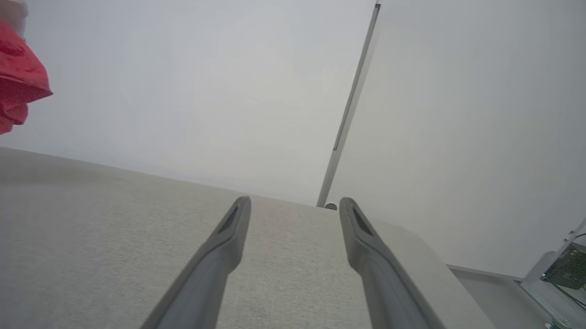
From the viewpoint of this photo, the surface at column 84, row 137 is 24.2 inches away.
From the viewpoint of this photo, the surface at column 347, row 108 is 23.8 inches away.
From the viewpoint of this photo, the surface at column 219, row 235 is 3.2 inches away.
